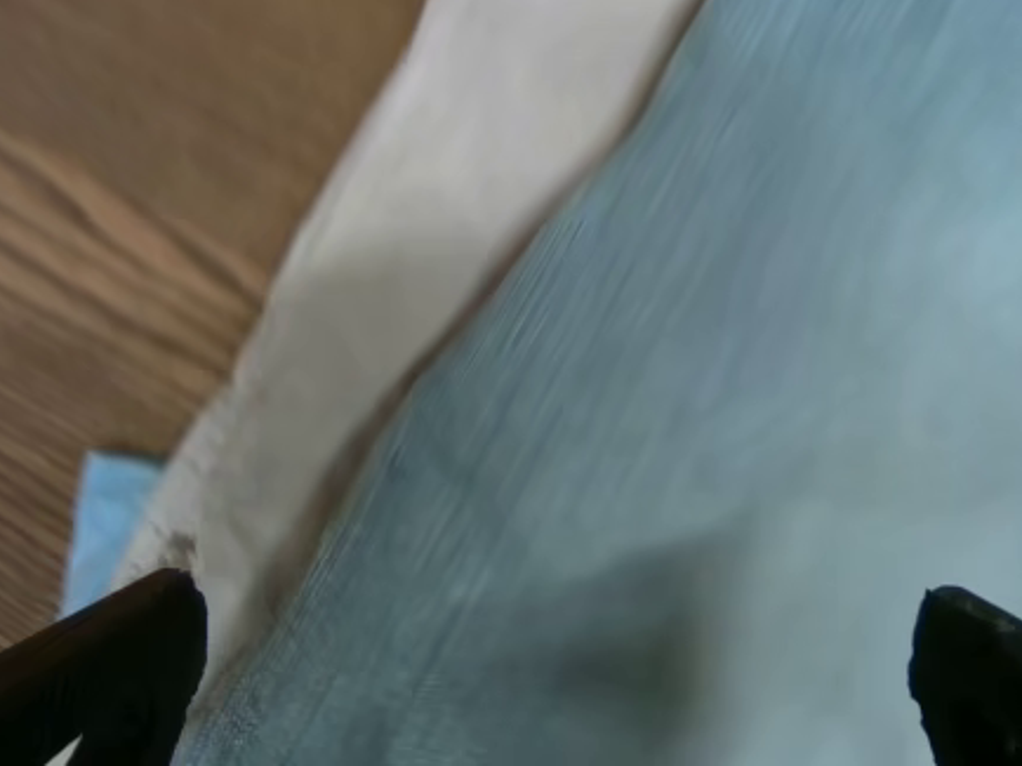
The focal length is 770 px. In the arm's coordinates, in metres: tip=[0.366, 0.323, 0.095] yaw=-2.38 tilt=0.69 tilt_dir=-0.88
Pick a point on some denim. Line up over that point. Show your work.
Denim: at (884, 354)
Spot straight below the gripper: (540, 572)
Error right in the image ~ 0.082 m
Error up in the image ~ 0.051 m
Image right, in the arm's axes = (cos(yaw), sin(yaw)) = (cos(-2.38), sin(-2.38)) = (-0.724, -0.690)
Image up, in the arm's axes = (-sin(yaw), cos(yaw)) = (0.690, -0.724)
Move = error right * image right + error up * image up = 0.082 * (-0.724, -0.690) + 0.051 * (0.690, -0.724) = (-0.024, -0.094) m
Goal = tip + move = (0.366, 0.323) + (-0.024, -0.094) = (0.342, 0.229) m
Length of the move = sqrt((-0.024)**2 + (-0.094)**2) = 0.097 m
Lined up already (within 0.02 m)? 0.097 >= 0.02, so no
